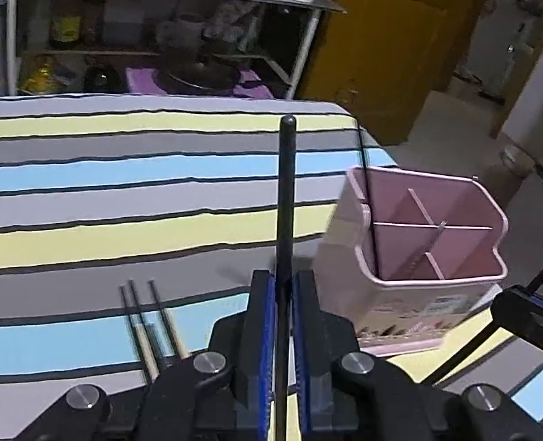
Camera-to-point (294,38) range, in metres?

1.498 metres.

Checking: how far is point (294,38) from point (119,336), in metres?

1.454 metres.

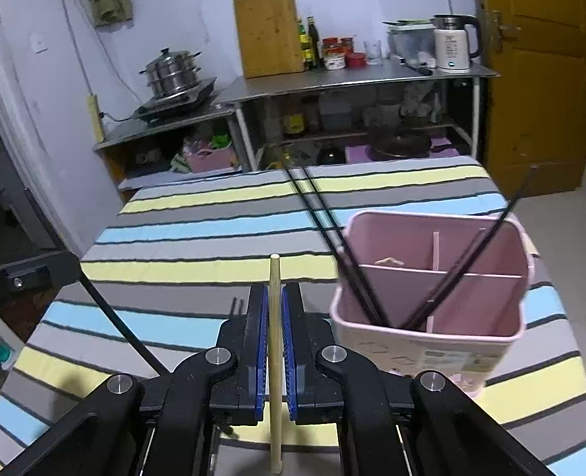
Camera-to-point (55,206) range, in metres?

1.106 metres.

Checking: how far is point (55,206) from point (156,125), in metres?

0.592 metres.

